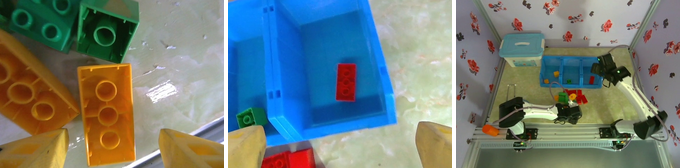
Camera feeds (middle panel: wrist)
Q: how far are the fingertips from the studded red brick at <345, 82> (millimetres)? Around 239 millimetres to the studded red brick at <345, 82>.
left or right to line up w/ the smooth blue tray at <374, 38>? The answer is right.
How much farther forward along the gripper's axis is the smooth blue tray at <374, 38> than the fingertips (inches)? 6.7 inches from the fingertips.
